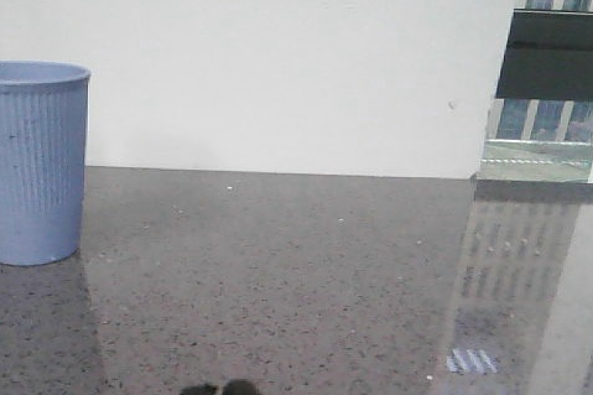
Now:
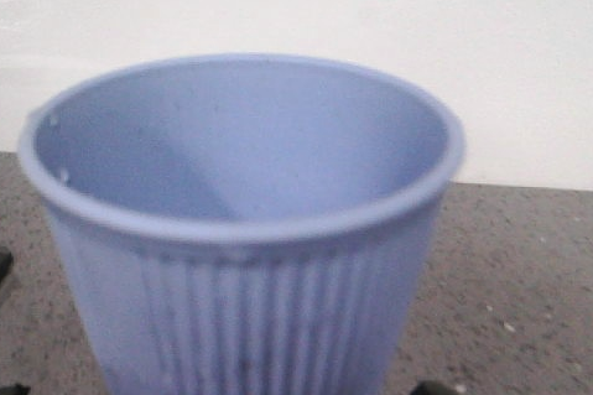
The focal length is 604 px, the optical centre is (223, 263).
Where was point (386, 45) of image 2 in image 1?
[133, 90]
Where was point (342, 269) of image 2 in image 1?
[36, 98]
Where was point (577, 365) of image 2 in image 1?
[204, 219]
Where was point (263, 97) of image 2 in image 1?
[33, 77]
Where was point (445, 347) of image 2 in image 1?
[145, 217]
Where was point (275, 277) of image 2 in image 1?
[14, 98]
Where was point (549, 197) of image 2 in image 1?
[228, 173]
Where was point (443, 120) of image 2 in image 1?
[86, 74]
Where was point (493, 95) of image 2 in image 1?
[192, 119]
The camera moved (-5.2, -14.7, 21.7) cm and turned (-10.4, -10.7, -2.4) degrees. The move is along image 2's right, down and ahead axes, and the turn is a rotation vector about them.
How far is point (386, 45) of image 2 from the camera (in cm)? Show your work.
In image 1: (133, 90)
Lens distortion: small
Without the rotation = (133, 90) rotated by (10.4, 10.7, 2.4) degrees = (255, -36)
Parallax in x = 255 - 386 = -131 px
Pixels from centre = 255 - 223 = 32 px
Depth = (focal length * move right - pixels from centre * move ahead) / parallax = (604 * (-5.2) - 32 * 21.7) / (-131) = (-3140.8 - 694.4) / (-131) = -3835.2 / (-131) = 29.3 cm
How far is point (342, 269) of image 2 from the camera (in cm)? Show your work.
In image 1: (36, 98)
Lens distortion: small
Without the rotation = (36, 98) rotated by (10.4, 10.7, 2.4) degrees = (155, -24)
Parallax in y = -24 - 269 = -293 px
Pixels from centre = -24 - 263 = -287 px
Depth = (focal length * move down - pixels from centre * move ahead) / parallax = (604 * (-14.7) - (-287) * 21.7) / (-293) = (-8878.8 - (-6227.9)) / (-293) = -2650.9 / (-293) = 9.0 cm
